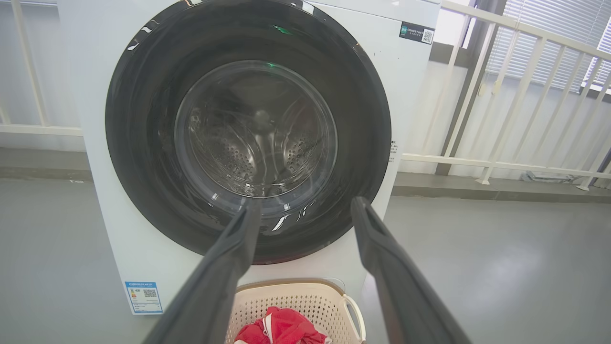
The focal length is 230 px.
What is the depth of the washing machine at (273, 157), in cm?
42.7
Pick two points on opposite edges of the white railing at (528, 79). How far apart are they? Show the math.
Physical size ≈ 89.6 cm
Opposite edges: (505, 169), (542, 29)
Apparent size = √((542 - 505)² + (169 - 29)²) = 145 px
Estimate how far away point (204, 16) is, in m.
0.307
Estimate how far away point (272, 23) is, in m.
0.325
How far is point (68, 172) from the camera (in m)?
1.011
